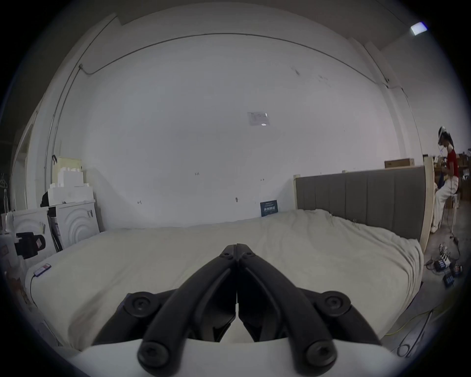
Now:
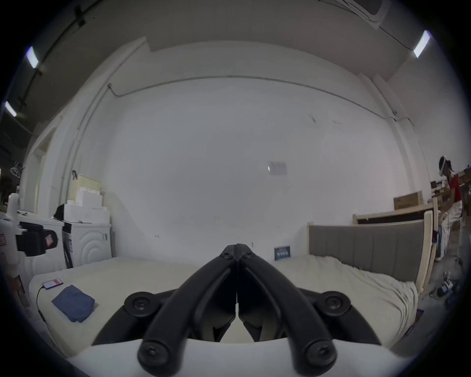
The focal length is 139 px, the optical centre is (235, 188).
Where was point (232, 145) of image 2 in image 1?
[210, 99]
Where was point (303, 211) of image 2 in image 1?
[288, 163]
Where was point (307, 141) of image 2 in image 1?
[291, 93]
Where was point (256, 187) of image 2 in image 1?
[237, 140]
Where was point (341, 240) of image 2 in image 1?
[331, 190]
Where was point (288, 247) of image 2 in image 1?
[274, 202]
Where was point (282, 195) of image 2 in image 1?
[265, 146]
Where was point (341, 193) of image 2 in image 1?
[330, 147]
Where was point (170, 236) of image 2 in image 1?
[152, 200]
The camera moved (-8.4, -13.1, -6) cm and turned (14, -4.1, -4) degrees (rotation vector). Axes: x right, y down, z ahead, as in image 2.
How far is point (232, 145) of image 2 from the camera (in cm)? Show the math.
Match in image 1: (210, 99)
Lens distortion: too large to triangulate
Depth: about 153.1 cm
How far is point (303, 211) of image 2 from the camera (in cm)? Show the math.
Match in image 1: (288, 163)
Lens distortion: too large to triangulate
Depth: about 140.6 cm
